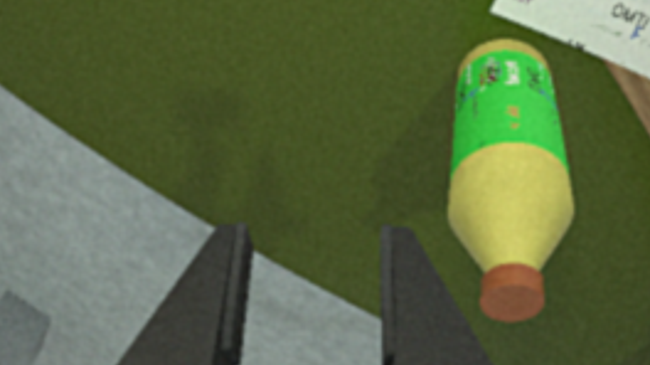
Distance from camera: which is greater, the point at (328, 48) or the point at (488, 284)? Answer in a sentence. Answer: Given the point at (328, 48) and the point at (488, 284), the farther one from the lens is the point at (328, 48).
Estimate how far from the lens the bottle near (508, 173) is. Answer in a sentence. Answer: Measured from the camera, the bottle near (508, 173) is 27.1 cm away.
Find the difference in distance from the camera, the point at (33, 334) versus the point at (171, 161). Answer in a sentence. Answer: Measured from the camera, the point at (33, 334) sits behind the point at (171, 161) by 187.8 cm.
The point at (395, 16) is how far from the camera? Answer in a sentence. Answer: The distance between the lens and the point at (395, 16) is 37.5 cm.
